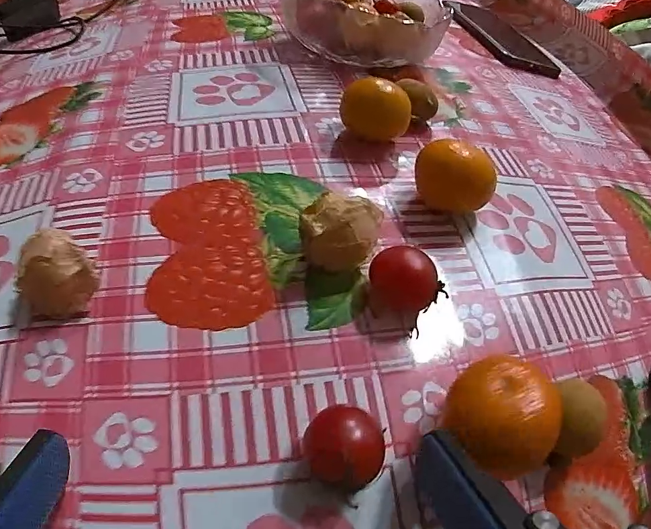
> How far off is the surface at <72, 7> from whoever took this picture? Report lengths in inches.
It's roughly 14.1 in from the lens.
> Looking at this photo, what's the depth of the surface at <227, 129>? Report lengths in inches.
Roughly 7.9 in.
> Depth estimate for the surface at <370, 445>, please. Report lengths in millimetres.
About 99 mm.
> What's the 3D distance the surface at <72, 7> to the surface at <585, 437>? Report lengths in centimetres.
It's about 58.5 cm.
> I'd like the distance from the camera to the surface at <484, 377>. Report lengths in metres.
It's roughly 0.107 m from the lens.
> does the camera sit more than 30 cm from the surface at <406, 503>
No
